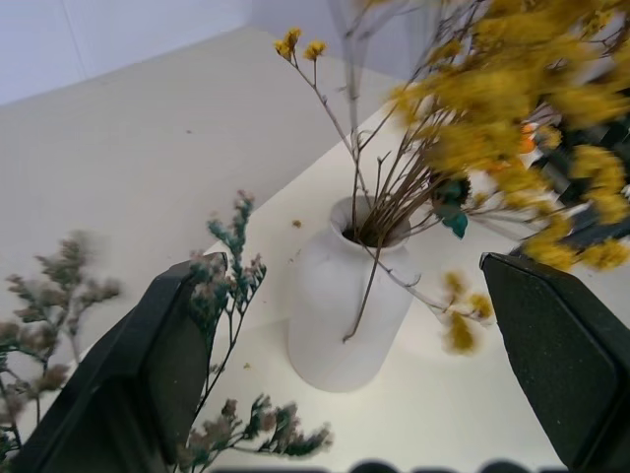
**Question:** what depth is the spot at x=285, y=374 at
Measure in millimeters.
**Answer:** 285 millimeters

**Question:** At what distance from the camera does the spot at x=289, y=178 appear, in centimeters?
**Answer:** 45.9 centimeters

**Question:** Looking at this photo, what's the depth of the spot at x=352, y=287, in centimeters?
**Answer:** 21.8 centimeters

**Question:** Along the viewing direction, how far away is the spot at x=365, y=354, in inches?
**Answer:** 10.0 inches

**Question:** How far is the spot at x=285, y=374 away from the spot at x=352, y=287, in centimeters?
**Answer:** 10.9 centimeters

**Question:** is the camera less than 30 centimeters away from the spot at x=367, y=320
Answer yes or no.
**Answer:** Yes

